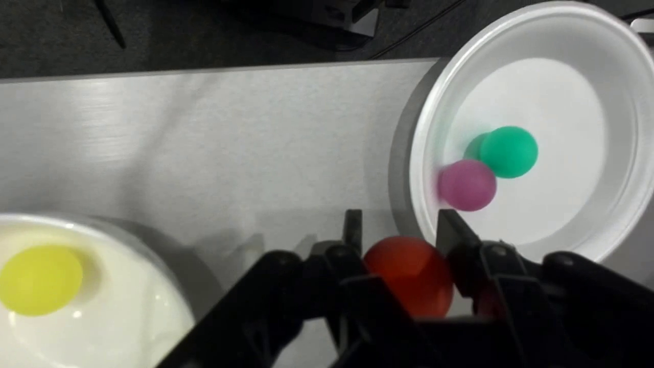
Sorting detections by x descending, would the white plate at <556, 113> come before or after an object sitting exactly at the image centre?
before
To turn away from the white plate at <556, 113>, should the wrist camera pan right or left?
left
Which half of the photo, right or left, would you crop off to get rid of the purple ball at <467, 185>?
right
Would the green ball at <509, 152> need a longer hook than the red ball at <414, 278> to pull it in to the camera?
yes
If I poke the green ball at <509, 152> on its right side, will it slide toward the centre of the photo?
yes
